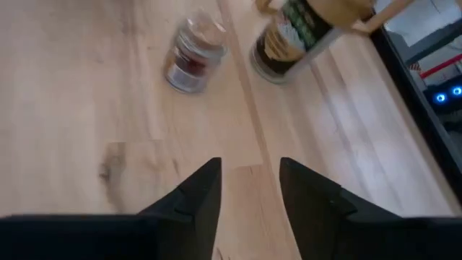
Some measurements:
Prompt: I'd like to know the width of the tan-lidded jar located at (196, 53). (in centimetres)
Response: 3.6 centimetres.

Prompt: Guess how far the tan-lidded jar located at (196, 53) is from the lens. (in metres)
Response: 0.163 metres.

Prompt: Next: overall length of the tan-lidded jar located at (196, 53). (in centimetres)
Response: 6.4 centimetres.

